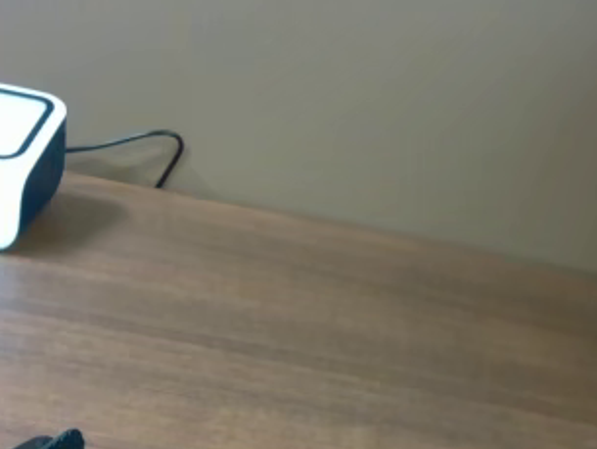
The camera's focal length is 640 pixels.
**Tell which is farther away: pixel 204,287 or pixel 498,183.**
pixel 498,183

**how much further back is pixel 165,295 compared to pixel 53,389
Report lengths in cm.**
10.4 centimetres

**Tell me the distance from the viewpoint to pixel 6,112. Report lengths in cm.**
52.0 centimetres

